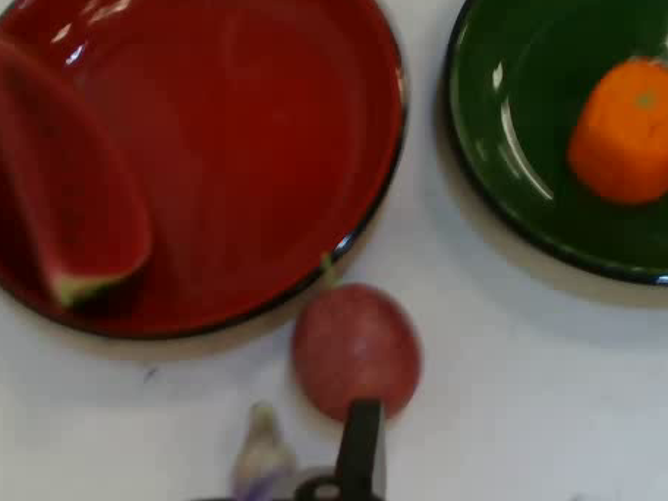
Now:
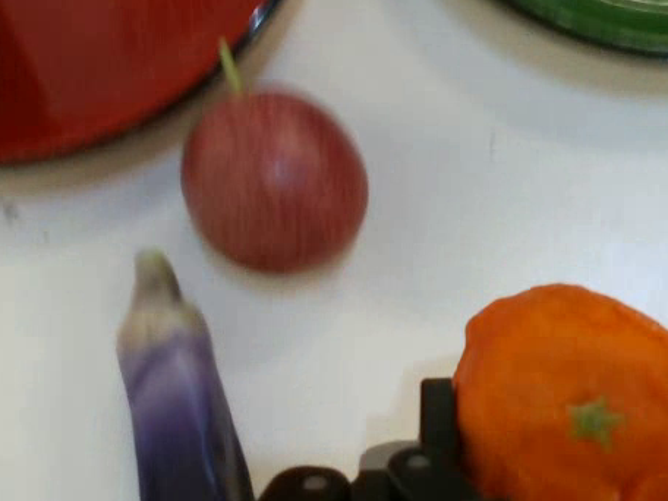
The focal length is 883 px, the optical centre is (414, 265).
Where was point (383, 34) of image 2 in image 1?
[436, 253]
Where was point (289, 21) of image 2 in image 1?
[368, 241]
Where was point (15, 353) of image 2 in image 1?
[147, 481]
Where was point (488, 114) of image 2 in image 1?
[512, 313]
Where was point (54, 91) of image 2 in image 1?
[195, 286]
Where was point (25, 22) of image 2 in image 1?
[178, 236]
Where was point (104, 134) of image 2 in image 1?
[236, 317]
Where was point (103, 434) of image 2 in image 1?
out of view
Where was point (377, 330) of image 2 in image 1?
[424, 473]
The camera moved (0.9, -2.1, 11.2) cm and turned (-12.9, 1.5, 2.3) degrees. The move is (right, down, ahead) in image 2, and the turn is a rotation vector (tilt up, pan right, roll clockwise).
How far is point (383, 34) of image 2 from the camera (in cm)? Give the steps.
Match in image 1: (436, 253)
Lens distortion: small
With the camera's turn undone = (436, 253) rotated by (12.9, -1.5, -2.3) degrees = (408, 50)
Parallax in x = 408 - 383 = 25 px
Pixels from centre = 408 - 414 = -6 px
Depth = (focal length * move right - pixels from centre * move ahead) / parallax = (883 * 0.9 - (-6) * 11.2) / 25 = (794.7 - (-67.2)) / 25 = 861.9 / 25 = 34.5 cm
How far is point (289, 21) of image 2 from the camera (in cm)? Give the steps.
Match in image 1: (368, 241)
Lens distortion: small
With the camera's turn undone = (368, 241) rotated by (12.9, -1.5, -2.3) degrees = (338, 40)
Parallax in x = 338 - 289 = 49 px
Pixels from centre = 338 - 414 = -76 px
Depth = (focal length * move right - pixels from centre * move ahead) / parallax = (883 * 0.9 - (-76) * 11.2) / 49 = (794.7 - (-851.2)) / 49 = 1645.9 / 49 = 33.6 cm
